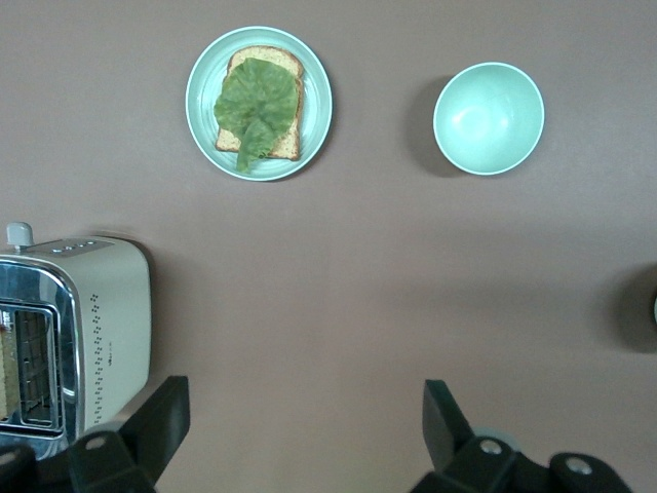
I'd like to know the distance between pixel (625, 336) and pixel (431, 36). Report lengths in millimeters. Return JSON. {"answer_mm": 512}
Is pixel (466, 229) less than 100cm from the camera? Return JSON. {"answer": true}
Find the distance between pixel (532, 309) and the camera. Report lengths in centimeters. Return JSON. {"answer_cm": 58.1}
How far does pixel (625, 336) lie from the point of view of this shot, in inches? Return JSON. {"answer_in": 22.9}
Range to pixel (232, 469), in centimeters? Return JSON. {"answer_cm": 65.6}
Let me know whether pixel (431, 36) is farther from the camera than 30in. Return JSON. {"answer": false}
